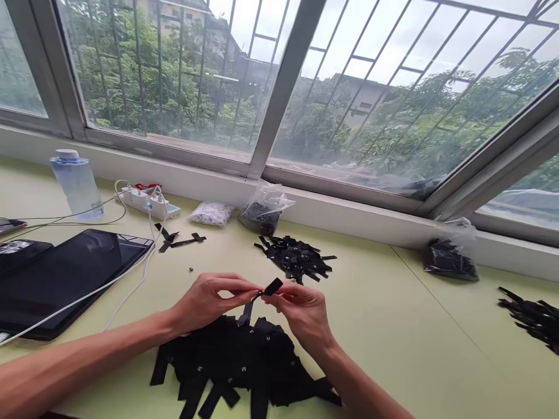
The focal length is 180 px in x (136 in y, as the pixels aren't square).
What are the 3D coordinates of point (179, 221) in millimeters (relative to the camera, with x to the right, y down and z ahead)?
(-299, 49, 510)

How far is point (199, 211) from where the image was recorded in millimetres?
536

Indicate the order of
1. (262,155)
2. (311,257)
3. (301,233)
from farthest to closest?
(301,233) > (262,155) > (311,257)

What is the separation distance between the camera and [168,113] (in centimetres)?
382.7

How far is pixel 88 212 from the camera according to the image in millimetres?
406

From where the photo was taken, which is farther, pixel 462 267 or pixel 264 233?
pixel 462 267

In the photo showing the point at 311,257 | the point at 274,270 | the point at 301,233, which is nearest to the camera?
the point at 274,270

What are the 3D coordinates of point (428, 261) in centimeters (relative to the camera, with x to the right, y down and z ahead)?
(48.4, 22.6, 67.7)

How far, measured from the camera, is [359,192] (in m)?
0.804

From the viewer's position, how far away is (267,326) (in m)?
0.324

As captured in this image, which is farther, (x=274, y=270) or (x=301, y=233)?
(x=301, y=233)

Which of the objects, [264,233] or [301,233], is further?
[301,233]

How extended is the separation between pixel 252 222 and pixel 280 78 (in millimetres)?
525

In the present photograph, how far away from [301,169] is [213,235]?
0.613 metres

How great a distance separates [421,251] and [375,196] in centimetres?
30.8

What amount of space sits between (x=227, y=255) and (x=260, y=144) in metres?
0.457

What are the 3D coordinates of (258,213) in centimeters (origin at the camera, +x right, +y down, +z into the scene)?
(-5.9, 1.4, 49.2)

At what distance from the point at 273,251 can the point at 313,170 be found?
60.9 cm

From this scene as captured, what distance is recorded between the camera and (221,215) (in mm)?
550

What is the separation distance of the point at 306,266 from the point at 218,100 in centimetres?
614.0

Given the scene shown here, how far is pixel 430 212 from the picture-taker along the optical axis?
0.783m

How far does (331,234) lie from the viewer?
786mm

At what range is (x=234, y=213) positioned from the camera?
24.49 inches
